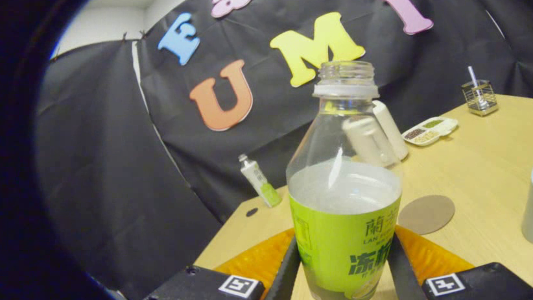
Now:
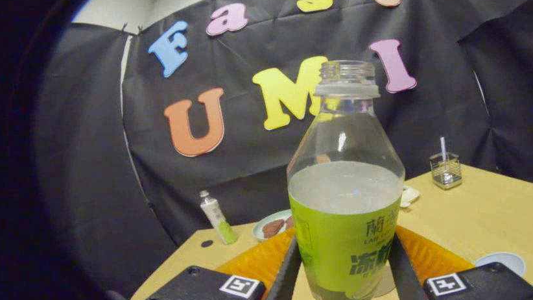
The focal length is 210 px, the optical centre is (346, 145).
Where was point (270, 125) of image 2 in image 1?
[296, 82]
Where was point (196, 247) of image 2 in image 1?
[241, 218]
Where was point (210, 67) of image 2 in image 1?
[225, 44]
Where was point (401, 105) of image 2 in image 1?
[422, 45]
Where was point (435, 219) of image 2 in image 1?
[478, 145]
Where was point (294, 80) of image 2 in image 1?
[311, 37]
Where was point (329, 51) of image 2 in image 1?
[339, 6]
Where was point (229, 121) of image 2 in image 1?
[256, 87]
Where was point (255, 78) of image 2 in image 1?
[272, 43]
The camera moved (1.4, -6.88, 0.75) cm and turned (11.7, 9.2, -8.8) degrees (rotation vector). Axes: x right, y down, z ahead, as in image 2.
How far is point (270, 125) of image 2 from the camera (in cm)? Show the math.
Same point in image 1: (296, 82)
Lens distortion: too large to triangulate
Depth ~ 77.5 cm
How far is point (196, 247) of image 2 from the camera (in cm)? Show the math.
Same point in image 1: (241, 218)
Lens distortion: too large to triangulate
Depth ~ 47.9 cm
